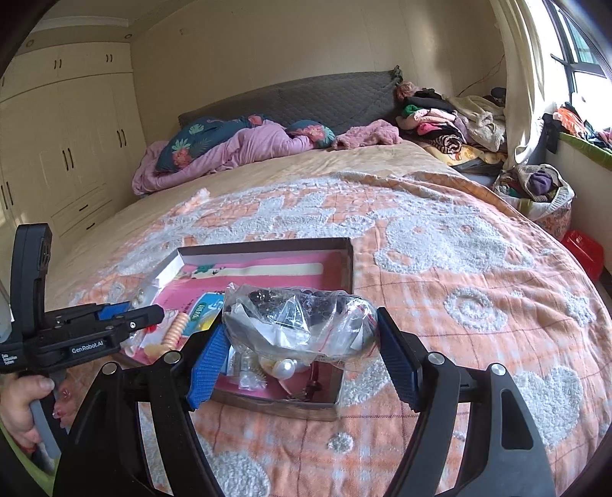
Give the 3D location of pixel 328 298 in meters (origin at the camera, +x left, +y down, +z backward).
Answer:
(-0.011, 0.020, -0.101)

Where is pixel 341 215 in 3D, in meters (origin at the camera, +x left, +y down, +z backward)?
(-0.074, -0.072, -0.458)

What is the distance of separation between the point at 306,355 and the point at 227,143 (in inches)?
60.58

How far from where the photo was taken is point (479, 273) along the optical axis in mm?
241

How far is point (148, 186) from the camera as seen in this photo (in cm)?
135.5

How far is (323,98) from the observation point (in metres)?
1.639

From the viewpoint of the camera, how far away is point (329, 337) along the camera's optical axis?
9.6 cm

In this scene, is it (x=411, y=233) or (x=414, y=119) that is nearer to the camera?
(x=411, y=233)

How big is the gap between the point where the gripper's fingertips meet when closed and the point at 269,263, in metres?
0.221

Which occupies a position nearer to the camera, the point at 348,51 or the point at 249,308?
the point at 249,308

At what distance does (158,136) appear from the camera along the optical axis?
2.142 metres

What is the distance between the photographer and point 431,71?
1.432 metres

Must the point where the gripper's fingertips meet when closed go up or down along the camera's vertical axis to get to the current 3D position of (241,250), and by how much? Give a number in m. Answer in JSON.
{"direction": "up", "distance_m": 0.037}

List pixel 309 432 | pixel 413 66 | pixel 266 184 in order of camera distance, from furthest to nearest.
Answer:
1. pixel 413 66
2. pixel 266 184
3. pixel 309 432

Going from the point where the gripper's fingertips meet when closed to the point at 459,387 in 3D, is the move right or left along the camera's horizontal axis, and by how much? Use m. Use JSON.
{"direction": "right", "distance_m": 0.048}

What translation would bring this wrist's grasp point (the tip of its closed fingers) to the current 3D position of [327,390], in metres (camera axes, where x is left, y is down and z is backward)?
(-0.017, 0.072, -0.031)

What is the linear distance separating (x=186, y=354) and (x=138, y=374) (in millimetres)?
22

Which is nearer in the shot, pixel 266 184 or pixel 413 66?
pixel 266 184

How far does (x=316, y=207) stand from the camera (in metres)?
0.531

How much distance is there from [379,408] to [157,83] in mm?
3172

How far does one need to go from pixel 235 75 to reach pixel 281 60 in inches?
18.93

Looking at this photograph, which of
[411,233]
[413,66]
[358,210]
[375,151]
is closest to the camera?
[411,233]

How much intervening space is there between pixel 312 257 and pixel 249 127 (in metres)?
1.544

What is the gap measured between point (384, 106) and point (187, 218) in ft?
5.689

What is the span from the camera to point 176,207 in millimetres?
756

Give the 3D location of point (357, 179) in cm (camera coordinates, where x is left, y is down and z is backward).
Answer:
(-15.4, -20.8, -65.4)

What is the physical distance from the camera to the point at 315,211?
509 millimetres
